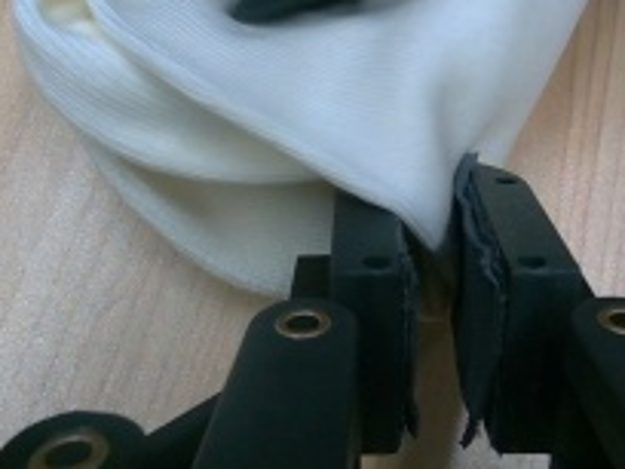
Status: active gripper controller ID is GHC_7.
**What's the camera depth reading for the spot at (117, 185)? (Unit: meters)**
around 0.106 m

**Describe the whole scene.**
A folded piece of white ribbed fabric lies on a light wood-grain surface. Two black gripper jaws reach in from the bottom of the view, on either side of a corner of the fabric. Part of a dark object shows at the top edge.

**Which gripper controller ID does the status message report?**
The status message reports gripper controller ID GHC_7.

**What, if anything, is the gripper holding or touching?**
The gripper's jaws are around a corner of white fabric, and at least one of them appears to be touching it.

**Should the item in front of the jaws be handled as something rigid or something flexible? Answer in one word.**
Flexible

